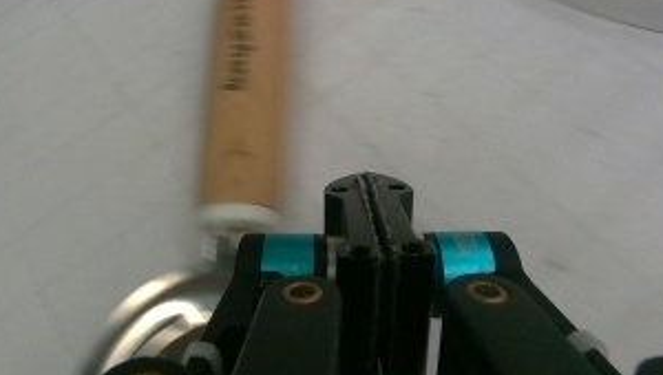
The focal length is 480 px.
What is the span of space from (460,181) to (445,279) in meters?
0.057

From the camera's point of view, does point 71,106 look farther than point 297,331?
Yes

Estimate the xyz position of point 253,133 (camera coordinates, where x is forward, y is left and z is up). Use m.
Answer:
(0.126, 0.021, 0.014)

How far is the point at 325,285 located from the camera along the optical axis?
70mm

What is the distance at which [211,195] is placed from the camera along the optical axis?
12.2 cm

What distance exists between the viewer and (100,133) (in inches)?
5.89

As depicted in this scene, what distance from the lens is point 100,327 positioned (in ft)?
0.391

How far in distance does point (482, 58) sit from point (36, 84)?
5.87 inches

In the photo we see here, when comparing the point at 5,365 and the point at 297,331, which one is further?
the point at 5,365

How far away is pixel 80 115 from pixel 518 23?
144 millimetres

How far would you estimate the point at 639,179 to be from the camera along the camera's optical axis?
0.413 ft

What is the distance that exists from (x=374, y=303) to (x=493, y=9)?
0.401ft

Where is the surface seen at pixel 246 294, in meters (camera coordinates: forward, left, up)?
(0.076, 0.014, -0.017)

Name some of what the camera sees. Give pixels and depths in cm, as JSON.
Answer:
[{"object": "handle", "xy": [248, 76], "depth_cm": 13.5}]

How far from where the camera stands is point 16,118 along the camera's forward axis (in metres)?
0.156

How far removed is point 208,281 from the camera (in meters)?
0.122

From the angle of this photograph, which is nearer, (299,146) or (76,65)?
(299,146)

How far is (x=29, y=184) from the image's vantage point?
0.468ft
